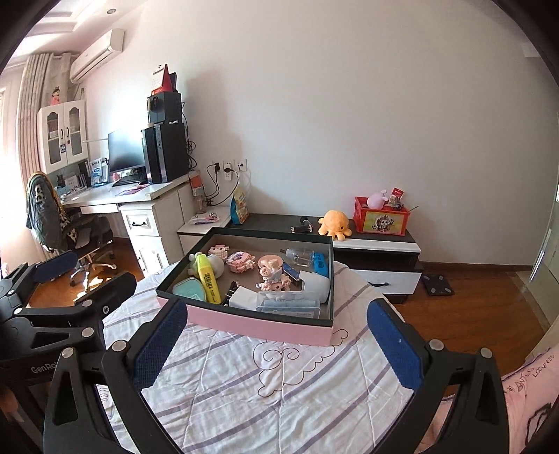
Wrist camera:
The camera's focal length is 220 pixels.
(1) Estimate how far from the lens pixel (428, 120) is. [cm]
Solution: It's roughly 100.3 cm from the lens.
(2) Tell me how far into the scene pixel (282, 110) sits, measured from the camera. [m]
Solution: Around 1.183 m.
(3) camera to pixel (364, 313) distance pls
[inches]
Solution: Around 12.9 in.
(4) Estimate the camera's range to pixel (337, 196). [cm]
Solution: Approximately 138.8 cm.
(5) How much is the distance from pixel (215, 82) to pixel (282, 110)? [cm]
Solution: Roughly 52.2 cm in a straight line.
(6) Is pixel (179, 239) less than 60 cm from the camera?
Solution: No.
